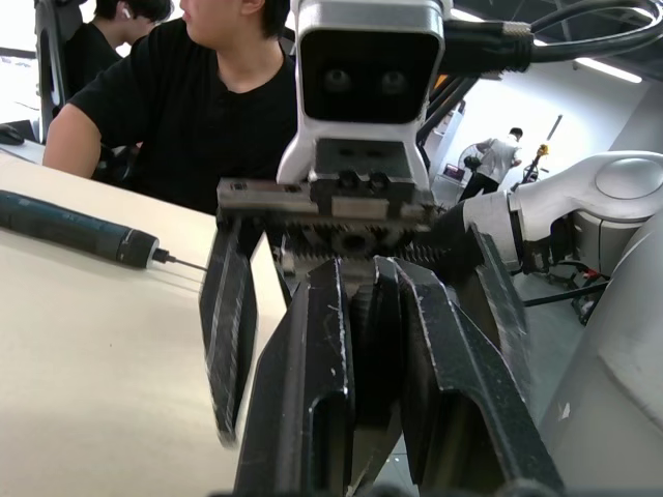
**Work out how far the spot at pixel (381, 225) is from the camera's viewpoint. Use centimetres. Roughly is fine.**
13

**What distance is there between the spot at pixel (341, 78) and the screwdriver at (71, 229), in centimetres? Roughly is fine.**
40

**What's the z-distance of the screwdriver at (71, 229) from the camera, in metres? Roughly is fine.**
0.42

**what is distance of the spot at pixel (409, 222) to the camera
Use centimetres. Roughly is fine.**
13

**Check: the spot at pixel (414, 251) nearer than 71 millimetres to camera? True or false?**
false

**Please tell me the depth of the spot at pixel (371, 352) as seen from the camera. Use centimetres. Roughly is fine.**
7

